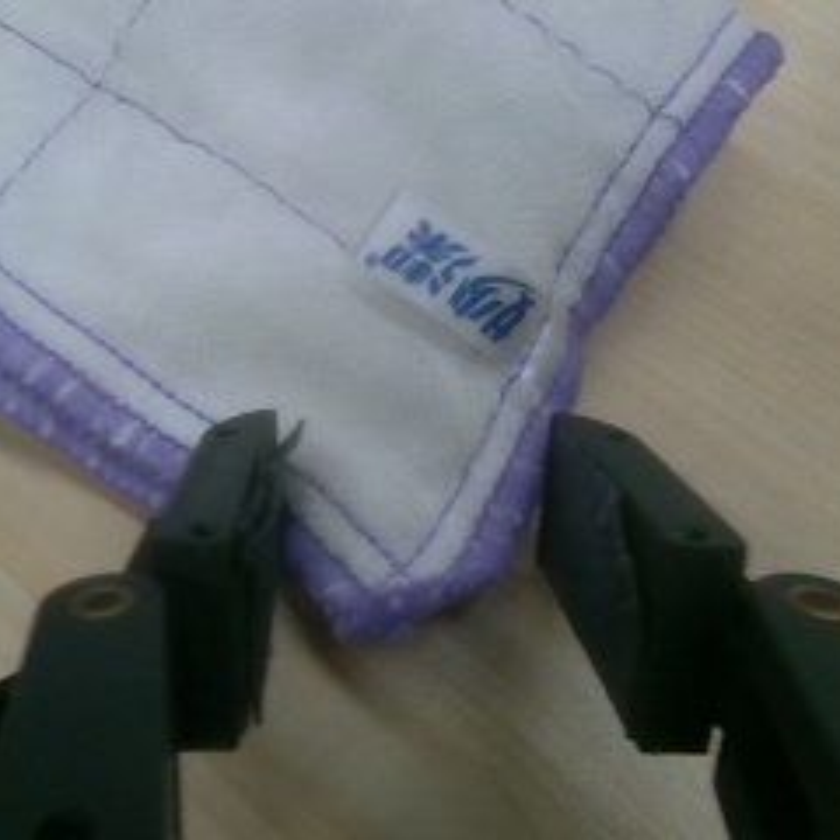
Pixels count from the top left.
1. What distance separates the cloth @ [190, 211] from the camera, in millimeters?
126 millimeters
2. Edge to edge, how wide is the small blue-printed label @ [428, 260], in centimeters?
1.4 centimeters
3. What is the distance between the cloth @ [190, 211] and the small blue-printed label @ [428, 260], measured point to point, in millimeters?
40 millimeters
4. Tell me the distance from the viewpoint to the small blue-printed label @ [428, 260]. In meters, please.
0.118 meters
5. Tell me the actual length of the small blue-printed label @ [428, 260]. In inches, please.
1.1 inches
